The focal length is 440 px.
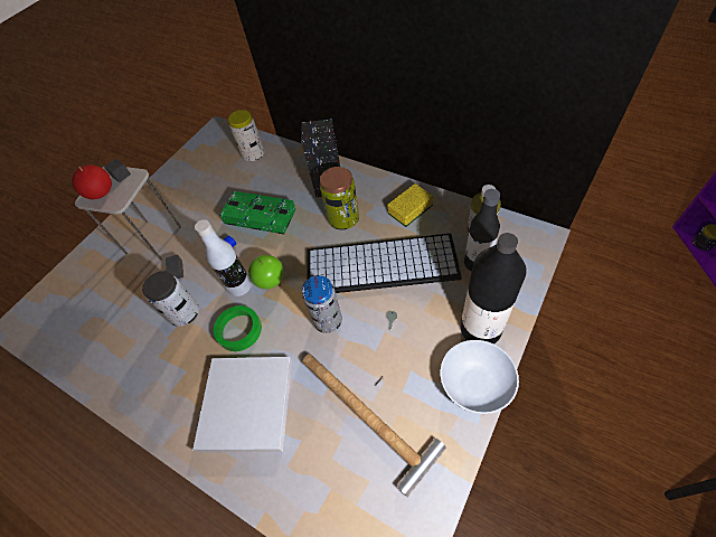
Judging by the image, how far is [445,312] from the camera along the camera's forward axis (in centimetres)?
97.1

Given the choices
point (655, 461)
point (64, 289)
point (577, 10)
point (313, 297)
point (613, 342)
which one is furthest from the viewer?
point (613, 342)

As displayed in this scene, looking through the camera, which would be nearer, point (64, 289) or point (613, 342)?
point (64, 289)

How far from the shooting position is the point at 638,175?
88.45 inches

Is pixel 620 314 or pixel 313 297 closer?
pixel 313 297

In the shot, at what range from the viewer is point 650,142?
7.751 ft

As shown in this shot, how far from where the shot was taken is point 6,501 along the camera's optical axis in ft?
0.883

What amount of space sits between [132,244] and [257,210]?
35.3cm

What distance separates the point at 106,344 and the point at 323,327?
51.3 centimetres

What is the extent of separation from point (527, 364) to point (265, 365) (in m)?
1.231

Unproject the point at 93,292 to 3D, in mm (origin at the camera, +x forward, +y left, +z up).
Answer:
(1097, 662, -60)

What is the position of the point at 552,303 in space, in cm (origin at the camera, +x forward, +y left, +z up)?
(189.8, -84.0, -15.3)

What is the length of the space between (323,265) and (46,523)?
807mm

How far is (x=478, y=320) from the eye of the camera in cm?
83.5

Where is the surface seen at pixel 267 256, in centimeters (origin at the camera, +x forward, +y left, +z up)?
(101.8, 20.9, 2.7)

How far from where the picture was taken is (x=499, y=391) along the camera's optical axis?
0.854 meters

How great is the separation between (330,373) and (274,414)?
0.442 ft

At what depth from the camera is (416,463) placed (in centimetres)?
78.4

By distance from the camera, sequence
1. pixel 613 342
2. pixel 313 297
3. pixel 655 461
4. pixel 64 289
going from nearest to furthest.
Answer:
pixel 313 297
pixel 64 289
pixel 655 461
pixel 613 342

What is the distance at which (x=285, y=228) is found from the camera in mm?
1141

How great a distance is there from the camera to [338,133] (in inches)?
62.95

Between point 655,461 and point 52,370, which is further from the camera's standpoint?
point 655,461

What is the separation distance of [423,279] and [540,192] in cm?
58.8
